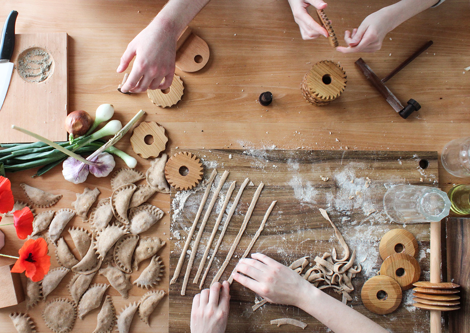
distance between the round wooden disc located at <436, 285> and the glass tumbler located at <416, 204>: 0.15 m
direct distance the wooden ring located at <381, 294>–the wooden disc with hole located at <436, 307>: 0.09 m
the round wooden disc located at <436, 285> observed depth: 0.68 m
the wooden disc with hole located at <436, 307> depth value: 0.67 m
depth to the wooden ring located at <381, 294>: 0.71 m
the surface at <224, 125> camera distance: 0.75 m
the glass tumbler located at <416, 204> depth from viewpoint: 0.71 m
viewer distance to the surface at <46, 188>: 0.74 m
